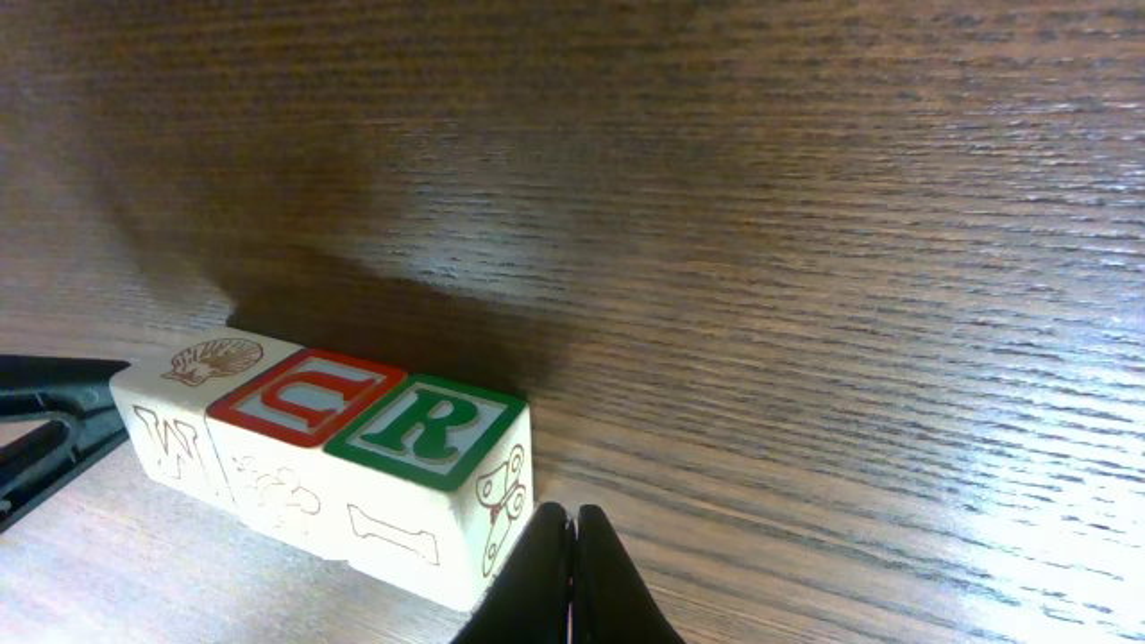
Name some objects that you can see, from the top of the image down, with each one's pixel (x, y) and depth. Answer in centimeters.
- wooden alphabet block: [163, 399], 12.0 cm
- wooden alphabet block: [269, 433], 11.0 cm
- wooden alphabet block: [435, 478], 10.0 cm

